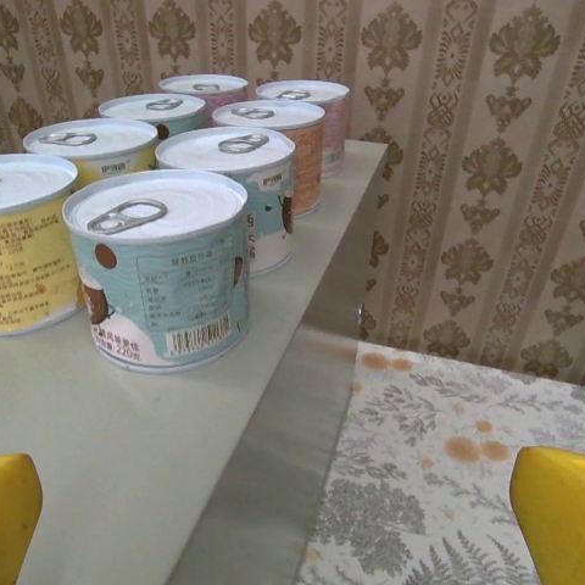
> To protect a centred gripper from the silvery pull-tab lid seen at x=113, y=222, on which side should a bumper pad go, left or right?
left
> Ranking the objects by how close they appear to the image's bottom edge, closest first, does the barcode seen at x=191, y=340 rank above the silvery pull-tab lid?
yes
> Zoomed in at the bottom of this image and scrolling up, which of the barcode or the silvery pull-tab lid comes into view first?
the barcode
